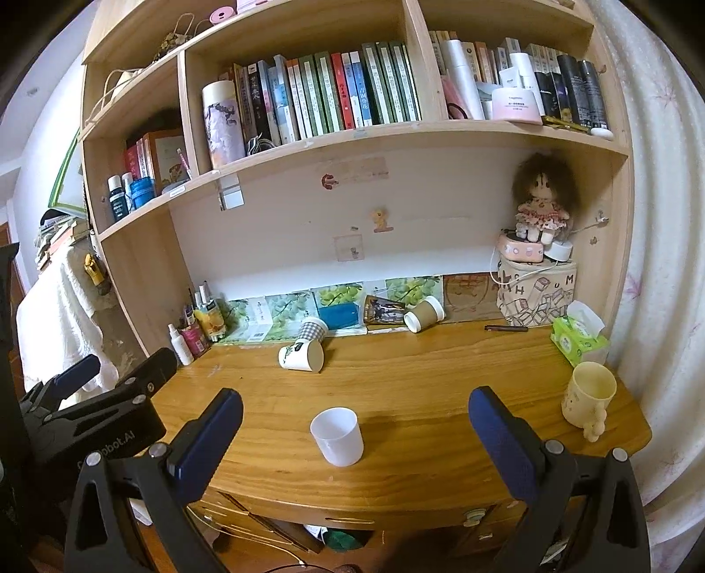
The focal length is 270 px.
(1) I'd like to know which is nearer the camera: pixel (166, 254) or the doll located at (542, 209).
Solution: the doll located at (542, 209)
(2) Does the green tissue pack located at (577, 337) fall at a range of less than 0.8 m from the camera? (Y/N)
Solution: Y
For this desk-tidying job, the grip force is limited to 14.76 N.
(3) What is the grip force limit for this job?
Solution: The grip force limit is 14.76 N.
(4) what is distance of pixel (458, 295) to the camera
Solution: 0.721 m
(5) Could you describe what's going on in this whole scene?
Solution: A wooden desk with built-in shelves stands against a white wall, with books and bottles on the shelves and several cups on the desktop, some tipped over. A doll sits near the right end, beside a pale curtain. Dark robot parts reach in from the lower left and right.
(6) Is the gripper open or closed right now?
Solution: The gripper is open, with its dark padded jaws wide apart.
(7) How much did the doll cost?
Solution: Can't tell from the photo.
